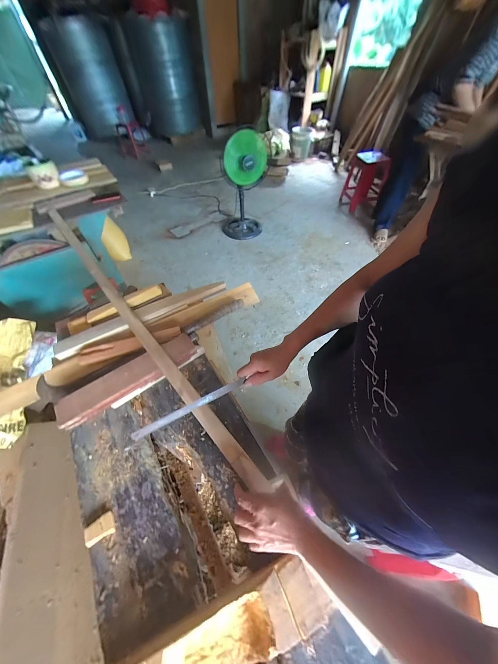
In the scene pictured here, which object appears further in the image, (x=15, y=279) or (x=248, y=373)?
(x=15, y=279)

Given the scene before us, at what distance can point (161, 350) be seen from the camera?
641 mm

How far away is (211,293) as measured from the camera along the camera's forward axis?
83.7 cm

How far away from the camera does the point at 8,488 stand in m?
0.896

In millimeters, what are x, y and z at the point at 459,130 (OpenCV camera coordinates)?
(1312, -1261, 1442)

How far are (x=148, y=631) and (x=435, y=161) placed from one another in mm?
2535

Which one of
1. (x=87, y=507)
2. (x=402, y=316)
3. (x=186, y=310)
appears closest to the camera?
(x=402, y=316)

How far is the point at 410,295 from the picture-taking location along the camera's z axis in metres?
0.257

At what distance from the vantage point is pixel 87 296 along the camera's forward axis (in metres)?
1.323

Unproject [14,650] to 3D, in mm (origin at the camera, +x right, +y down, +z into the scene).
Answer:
(-562, 765, 554)

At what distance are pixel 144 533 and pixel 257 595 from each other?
0.244 metres

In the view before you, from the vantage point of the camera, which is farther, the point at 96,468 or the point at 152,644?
the point at 96,468

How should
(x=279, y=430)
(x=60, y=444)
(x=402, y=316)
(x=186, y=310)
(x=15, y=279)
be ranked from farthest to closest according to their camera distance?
(x=15, y=279) → (x=279, y=430) → (x=60, y=444) → (x=186, y=310) → (x=402, y=316)

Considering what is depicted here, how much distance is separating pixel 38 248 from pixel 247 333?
4.759 ft

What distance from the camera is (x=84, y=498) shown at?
20.18 inches

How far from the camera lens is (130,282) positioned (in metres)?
2.009

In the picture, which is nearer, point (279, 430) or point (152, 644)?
point (152, 644)

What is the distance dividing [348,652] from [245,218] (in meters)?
2.877

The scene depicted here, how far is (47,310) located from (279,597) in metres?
2.022

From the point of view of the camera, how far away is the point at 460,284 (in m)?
0.234

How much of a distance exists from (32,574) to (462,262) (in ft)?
3.904

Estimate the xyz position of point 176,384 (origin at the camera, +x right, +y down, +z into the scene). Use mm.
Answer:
(-182, 131, 579)

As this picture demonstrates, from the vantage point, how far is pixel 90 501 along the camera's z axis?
0.509 m
